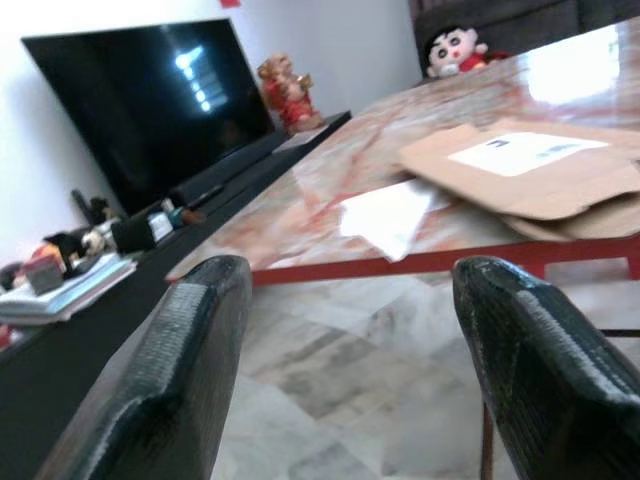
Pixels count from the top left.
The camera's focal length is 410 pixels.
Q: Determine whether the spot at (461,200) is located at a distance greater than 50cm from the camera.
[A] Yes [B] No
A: [B]
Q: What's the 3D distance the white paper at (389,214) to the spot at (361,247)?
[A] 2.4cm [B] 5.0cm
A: [B]
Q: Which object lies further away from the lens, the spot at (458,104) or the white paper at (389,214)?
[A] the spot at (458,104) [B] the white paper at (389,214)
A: [A]
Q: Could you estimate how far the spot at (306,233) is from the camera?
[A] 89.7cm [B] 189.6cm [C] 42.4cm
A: [C]
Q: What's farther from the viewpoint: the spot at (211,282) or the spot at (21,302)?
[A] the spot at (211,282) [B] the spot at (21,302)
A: [B]
